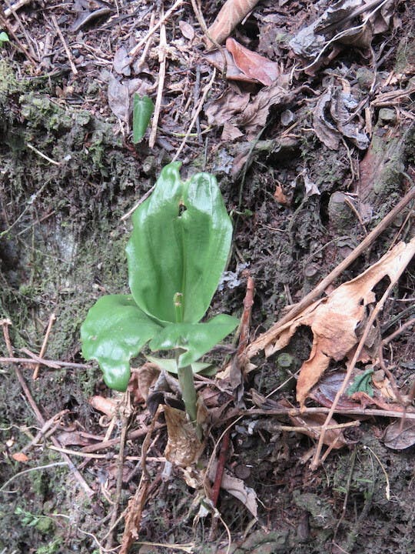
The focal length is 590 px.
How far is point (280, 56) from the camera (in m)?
0.450
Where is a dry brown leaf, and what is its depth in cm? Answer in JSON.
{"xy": [180, 438], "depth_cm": 38.2}
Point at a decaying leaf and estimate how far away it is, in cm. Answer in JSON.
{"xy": [336, 119], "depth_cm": 41.4}
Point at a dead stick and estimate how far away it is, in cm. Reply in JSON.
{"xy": [328, 279], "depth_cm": 38.9}
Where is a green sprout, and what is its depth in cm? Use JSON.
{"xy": [166, 285], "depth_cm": 37.2}
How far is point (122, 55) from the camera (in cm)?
48.1
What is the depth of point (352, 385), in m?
0.370
